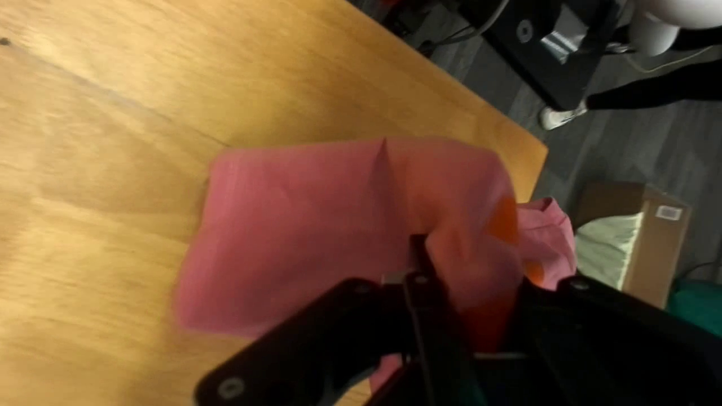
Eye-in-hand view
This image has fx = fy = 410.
Give me the range from the camera to the shirt located at column 294, row 225. (in centimeters) Leave out the unit.
Answer:
21
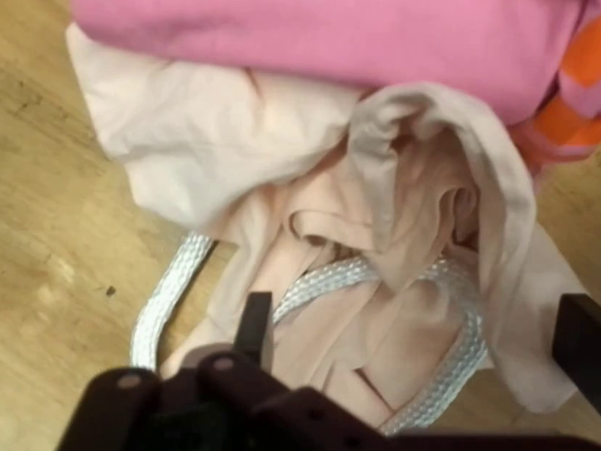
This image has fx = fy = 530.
Give me the range from the camera to pixel column 521, row 352. (in centimeters) Leave out the unit.
Answer:
17
